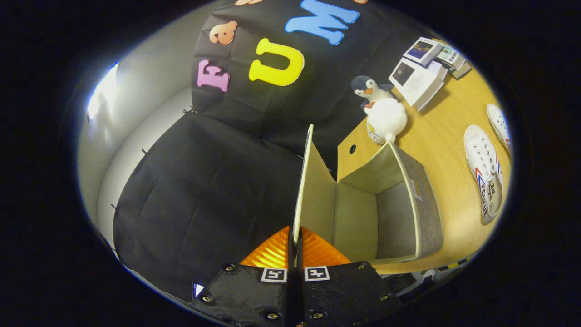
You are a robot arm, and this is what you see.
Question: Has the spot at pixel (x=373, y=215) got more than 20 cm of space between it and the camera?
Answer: yep

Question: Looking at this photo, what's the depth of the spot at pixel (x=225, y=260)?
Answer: around 62.8 cm

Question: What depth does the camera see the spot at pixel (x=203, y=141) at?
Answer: around 91.9 cm

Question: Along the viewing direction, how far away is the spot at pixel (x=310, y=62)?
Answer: around 57.8 cm

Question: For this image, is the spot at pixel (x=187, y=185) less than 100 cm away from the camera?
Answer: yep

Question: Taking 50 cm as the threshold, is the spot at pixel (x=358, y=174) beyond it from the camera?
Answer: nope

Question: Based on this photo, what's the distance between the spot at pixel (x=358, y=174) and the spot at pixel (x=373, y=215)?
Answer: around 15.1 cm

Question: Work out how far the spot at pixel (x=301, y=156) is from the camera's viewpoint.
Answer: around 121.5 cm

